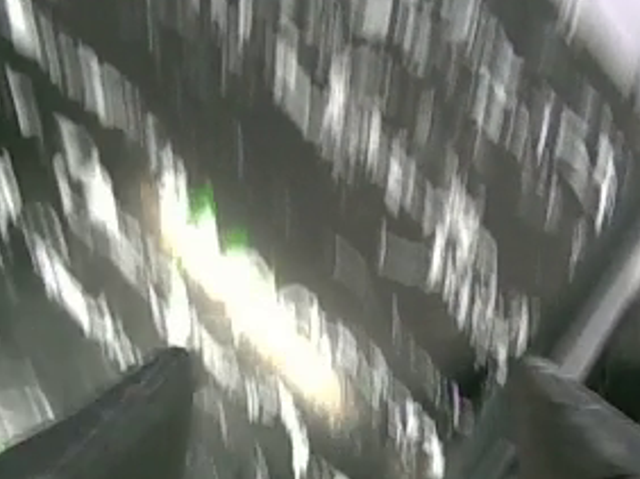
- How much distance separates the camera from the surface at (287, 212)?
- roughly 21.1 inches
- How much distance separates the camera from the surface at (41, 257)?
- roughly 17.9 inches
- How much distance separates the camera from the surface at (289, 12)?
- roughly 22.7 inches
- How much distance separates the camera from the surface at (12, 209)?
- roughly 17.9 inches
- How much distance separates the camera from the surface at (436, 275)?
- roughly 22.8 inches
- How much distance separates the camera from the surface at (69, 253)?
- roughly 18.2 inches
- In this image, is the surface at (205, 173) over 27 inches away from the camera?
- nope
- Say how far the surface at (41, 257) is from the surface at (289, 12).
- roughly 9.1 inches
